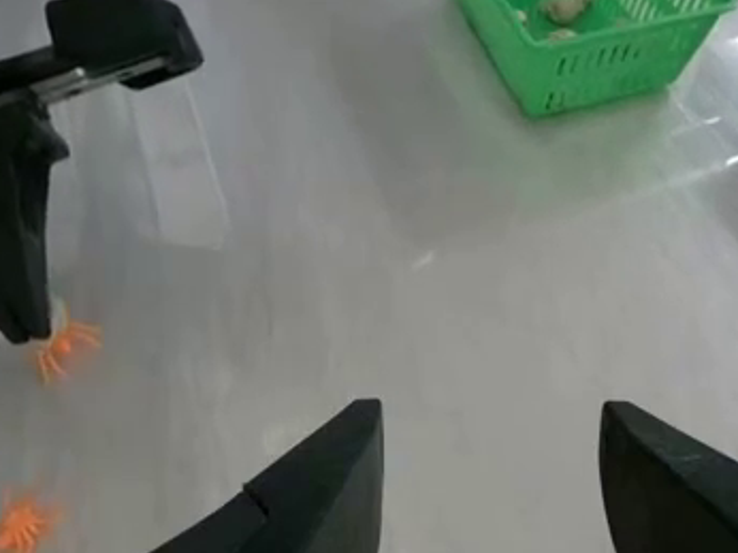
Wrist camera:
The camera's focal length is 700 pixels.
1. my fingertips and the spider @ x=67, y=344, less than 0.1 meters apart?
nope
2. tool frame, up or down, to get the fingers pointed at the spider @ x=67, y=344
down
